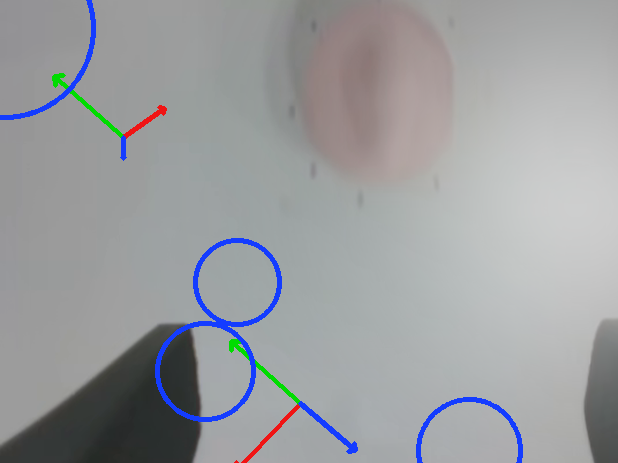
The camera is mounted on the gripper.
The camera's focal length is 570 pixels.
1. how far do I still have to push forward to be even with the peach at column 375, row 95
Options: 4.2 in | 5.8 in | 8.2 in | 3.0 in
5.8 in
